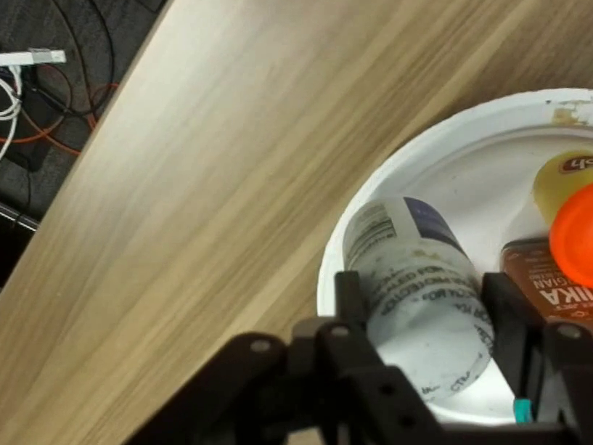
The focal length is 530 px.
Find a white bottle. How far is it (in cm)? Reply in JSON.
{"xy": [429, 325], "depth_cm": 15.8}
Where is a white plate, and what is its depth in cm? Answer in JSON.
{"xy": [464, 167], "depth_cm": 25.9}
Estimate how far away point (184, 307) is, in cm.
31.2
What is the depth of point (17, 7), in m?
1.250
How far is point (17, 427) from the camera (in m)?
0.363
